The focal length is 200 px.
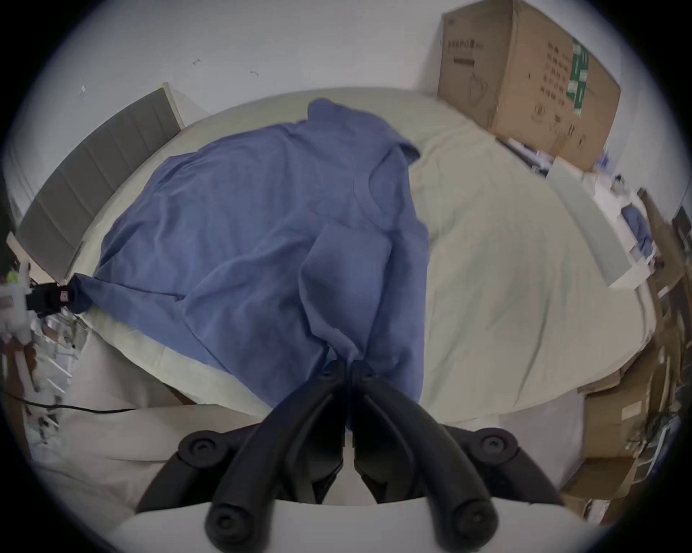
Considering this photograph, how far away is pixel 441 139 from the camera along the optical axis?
314mm

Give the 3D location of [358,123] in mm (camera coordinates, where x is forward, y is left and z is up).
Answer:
(302, -23, 276)

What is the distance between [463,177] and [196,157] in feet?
1.72

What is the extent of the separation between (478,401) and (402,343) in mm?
79

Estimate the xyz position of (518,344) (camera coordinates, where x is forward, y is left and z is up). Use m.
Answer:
(0.128, -0.148, -0.057)

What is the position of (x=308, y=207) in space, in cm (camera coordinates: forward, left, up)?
(20.5, 3.9, 7.3)

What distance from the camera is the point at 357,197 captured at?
213 mm

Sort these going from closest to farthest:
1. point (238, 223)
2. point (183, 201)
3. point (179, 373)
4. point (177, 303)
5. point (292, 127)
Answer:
point (179, 373) → point (177, 303) → point (238, 223) → point (183, 201) → point (292, 127)

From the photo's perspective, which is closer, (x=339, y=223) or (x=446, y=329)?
(x=446, y=329)

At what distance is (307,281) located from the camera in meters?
0.16

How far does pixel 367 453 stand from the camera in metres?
0.07

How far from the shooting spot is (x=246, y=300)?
0.16 m

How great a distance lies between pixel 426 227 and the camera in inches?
7.44

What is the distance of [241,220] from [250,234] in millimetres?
29

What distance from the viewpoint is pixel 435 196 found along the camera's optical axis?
221 millimetres

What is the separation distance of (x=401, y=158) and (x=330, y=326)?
228 millimetres

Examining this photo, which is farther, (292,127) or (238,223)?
(292,127)

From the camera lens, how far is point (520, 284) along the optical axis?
0.510ft

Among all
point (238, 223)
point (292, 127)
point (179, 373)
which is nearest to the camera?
point (179, 373)

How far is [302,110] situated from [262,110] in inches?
8.78

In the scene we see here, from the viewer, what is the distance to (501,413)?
10.5 cm

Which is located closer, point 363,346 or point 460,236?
point 363,346

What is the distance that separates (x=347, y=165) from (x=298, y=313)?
0.20 metres
